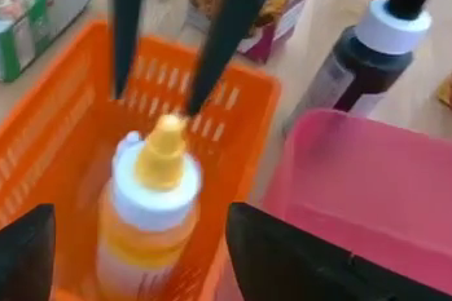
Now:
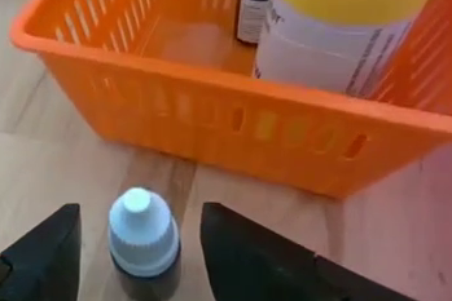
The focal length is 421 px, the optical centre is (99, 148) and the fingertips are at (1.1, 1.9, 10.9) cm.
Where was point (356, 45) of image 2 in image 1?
[136, 277]
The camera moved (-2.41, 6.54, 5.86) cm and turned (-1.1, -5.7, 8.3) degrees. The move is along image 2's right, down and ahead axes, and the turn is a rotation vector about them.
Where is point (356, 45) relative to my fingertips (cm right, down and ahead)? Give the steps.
In image 1: (136, 277)
Lens distortion: small
Without the rotation = (136, 277) rotated by (1.1, 5.7, -8.3) degrees = (196, 260)
Parallax in y = 260 - 45 = 215 px
Pixels from centre = 260 - 148 = 112 px
Depth = (focal length * move down - pixels from centre * move ahead) / parallax = (421 * 6.54 - 112 * 5.86) / 215 = (2753.34 - 656.32) / 215 = 2097.02 / 215 = 9.8 cm
Right of the camera = (x - centre x) * depth / focal length = (356 - 99) * 9.8 / 421 = 6.0 cm
Down from the camera = (y - centre y) * depth / focal length = (45 - 148) * 9.8 / 421 = -2.4 cm
From the fingertips = (right, down, depth) - fingertips = (6.0, -2.4, 9.8) - (1.1, 1.9, 10.9) = (4.9, -4.3, -1.1) cm
Is that point where the fingertips would close? no
